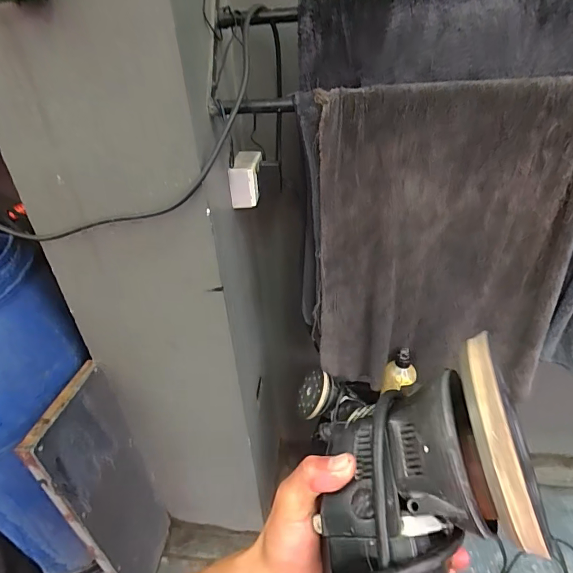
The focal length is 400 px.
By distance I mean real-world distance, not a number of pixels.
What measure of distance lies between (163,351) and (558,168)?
73.2 cm

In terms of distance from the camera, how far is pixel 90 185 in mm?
573

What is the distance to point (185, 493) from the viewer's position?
39.54 inches

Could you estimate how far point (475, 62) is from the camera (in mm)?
649

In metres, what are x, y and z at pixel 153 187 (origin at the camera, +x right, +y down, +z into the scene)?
(-0.188, -0.140, 0.568)

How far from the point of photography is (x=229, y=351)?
0.767 m

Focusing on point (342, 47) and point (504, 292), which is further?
point (504, 292)

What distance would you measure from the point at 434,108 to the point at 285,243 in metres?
0.457

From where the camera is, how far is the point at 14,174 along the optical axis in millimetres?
563

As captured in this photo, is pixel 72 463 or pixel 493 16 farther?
pixel 72 463

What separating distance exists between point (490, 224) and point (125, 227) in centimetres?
58.5

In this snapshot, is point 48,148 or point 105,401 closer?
point 48,148

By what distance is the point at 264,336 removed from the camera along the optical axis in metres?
1.144

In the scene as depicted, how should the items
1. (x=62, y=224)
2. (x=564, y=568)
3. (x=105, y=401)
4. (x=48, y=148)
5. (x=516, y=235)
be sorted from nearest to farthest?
(x=48, y=148) → (x=62, y=224) → (x=516, y=235) → (x=105, y=401) → (x=564, y=568)

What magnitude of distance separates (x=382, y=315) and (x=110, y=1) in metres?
0.615

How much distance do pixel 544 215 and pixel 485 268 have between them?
120mm

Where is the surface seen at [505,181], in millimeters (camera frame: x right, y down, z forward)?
(343, -164, 630)

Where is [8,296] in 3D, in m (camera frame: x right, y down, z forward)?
(-0.459, 0.016, 0.659)

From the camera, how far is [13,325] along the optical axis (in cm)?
66.1

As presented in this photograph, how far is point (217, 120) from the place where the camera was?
0.611 metres

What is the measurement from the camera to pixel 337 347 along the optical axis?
824 mm

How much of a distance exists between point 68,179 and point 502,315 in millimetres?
759

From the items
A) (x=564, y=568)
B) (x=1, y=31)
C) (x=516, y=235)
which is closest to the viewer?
(x=1, y=31)
